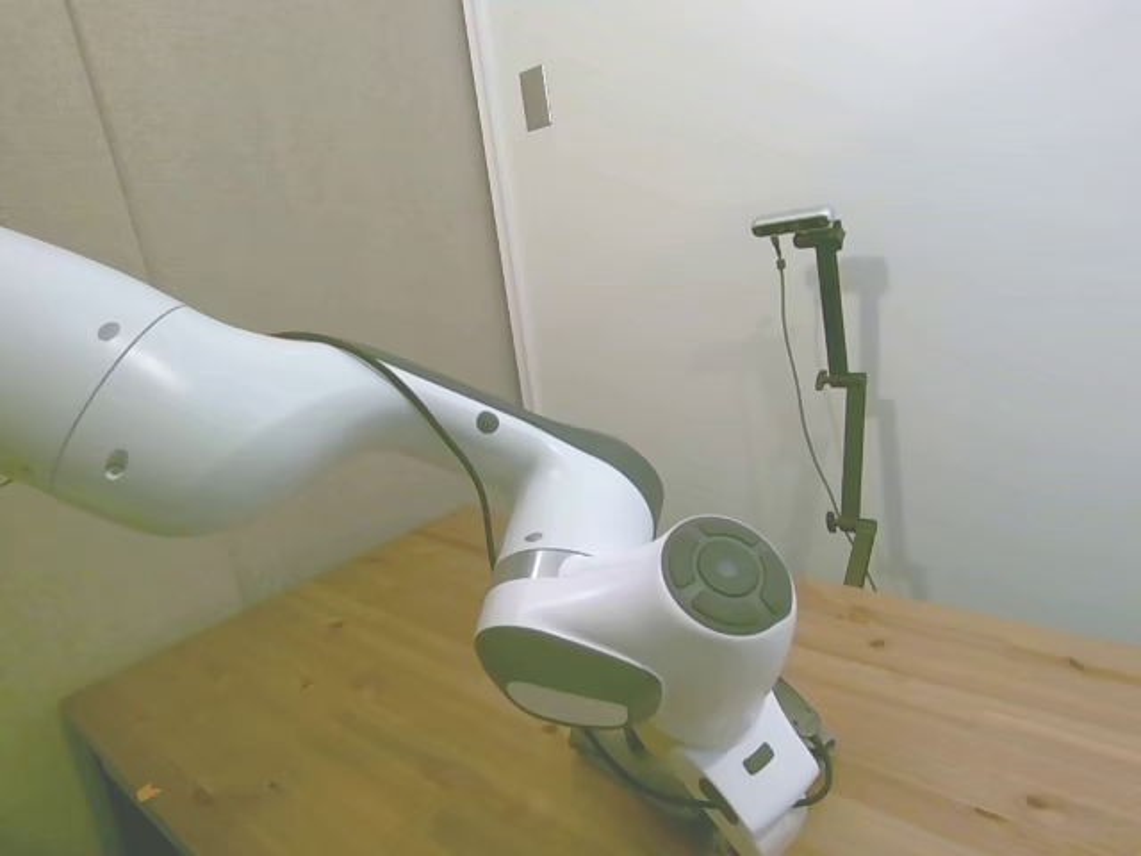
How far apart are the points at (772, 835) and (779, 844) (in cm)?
1.3
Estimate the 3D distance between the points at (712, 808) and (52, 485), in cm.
44.7
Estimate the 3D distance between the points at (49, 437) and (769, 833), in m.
0.447
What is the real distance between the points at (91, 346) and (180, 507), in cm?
7.8
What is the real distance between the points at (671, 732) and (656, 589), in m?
0.127
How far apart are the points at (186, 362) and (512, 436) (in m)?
0.187
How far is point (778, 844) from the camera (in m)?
0.440
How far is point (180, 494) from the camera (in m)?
0.313
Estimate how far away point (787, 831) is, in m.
0.441
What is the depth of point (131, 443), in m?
0.300
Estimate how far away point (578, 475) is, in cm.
43.7
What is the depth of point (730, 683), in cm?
36.0
